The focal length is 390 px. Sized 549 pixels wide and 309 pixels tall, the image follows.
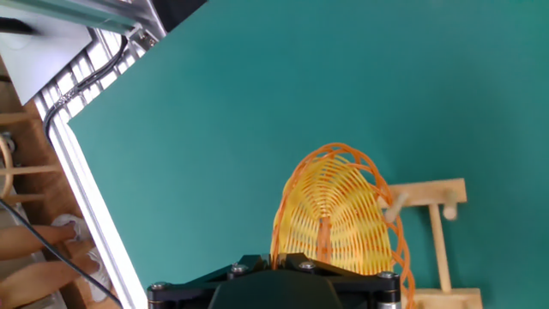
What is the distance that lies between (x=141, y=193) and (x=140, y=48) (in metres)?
0.20

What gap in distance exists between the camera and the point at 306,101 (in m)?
0.44

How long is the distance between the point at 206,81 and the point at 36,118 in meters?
1.88

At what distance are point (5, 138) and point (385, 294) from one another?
7.963 ft

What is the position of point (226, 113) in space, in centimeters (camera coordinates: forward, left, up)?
(48.4, 6.5, 5.8)

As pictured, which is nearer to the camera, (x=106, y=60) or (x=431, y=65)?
(x=431, y=65)

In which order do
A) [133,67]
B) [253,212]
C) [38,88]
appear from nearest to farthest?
[253,212]
[133,67]
[38,88]

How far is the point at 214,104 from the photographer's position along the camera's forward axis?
490mm

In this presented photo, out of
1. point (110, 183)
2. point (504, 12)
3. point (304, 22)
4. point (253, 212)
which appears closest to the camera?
point (504, 12)

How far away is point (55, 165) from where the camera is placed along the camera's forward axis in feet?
5.89

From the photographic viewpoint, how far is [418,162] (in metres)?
0.40

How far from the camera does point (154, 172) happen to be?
54.0 cm

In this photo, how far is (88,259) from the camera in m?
1.85

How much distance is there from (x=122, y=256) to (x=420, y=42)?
499 millimetres

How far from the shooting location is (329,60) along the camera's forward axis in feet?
1.39

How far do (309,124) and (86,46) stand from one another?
371mm

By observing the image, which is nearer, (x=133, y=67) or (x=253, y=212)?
(x=253, y=212)

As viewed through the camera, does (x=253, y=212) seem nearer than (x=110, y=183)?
Yes

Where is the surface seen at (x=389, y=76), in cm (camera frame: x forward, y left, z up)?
(40.0, -11.5, 8.6)

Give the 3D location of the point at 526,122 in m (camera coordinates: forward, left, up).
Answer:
(0.354, -0.227, 0.034)

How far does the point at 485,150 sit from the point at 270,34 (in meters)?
0.26

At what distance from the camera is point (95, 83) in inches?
22.72

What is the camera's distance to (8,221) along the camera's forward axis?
186.1 cm
